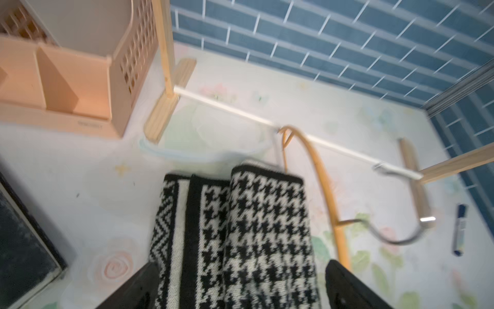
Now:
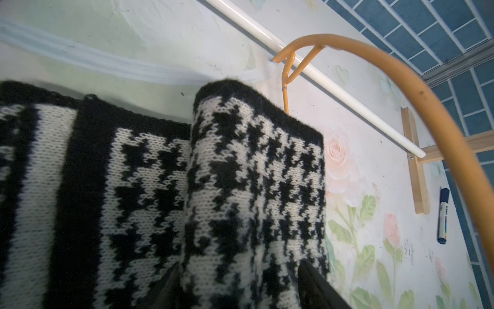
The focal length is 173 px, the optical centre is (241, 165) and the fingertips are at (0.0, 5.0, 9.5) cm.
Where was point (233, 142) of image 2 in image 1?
[245, 190]
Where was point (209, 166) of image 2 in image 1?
[236, 200]
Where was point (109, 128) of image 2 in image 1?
[200, 186]
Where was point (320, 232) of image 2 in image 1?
[302, 232]
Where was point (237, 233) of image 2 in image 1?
[245, 225]
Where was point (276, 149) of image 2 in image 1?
[269, 190]
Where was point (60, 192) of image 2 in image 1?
[186, 212]
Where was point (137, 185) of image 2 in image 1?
[211, 209]
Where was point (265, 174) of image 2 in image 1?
[263, 202]
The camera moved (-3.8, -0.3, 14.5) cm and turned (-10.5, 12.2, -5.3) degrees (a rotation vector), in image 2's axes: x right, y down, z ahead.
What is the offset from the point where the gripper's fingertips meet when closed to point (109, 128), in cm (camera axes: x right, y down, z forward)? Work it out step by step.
Match in image 1: (200, 186)
Lens distortion: small
With the camera's turn undone = (200, 186) rotated by (10.5, -12.2, 5.3) degrees = (158, 149)
Disparity in x = 158 − 109 = 49 px
Pixels from centre = 158 − 241 = -83 px
Depth = (focal length × move right − pixels from centre × move ahead) / disparity = (173 × (-3.8) − (-83) × 14.5) / 49 = (-657.4 − (-1203.5)) / 49 = 546.1 / 49 = 11.1 cm
Right of the camera ≈ -8.5 cm
Down from the camera ≈ -2.2 cm
Offset = (right, down, depth) − fingertips = (-8.5, -2.2, 11.1) − (0.0, 5.0, 9.5) = (-8.5, -7.2, 1.6) cm
Between the fingers? no
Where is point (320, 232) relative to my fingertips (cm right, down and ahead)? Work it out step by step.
Match in image 1: (302, 232)
Lens distortion: small
With the camera's turn undone = (302, 232) rotated by (10.5, -12.2, 5.3) degrees = (257, 199)
Disparity in x = 257 − 320 = -63 px
Pixels from centre = 257 − 241 = 16 px
Depth = (focal length × move right − pixels from centre × move ahead) / disparity = (173 × (-3.8) − 16 × 14.5) / (-63) = (-657.4 − 232) / (-63) = -889.4 / (-63) = 14.1 cm
Right of the camera ≈ 6.5 cm
Down from the camera ≈ 5.1 cm
Offset = (right, down, depth) − fingertips = (6.5, 5.1, 14.1) − (0.0, 5.0, 9.5) = (6.5, 0.1, 4.6) cm
Between the fingers? no
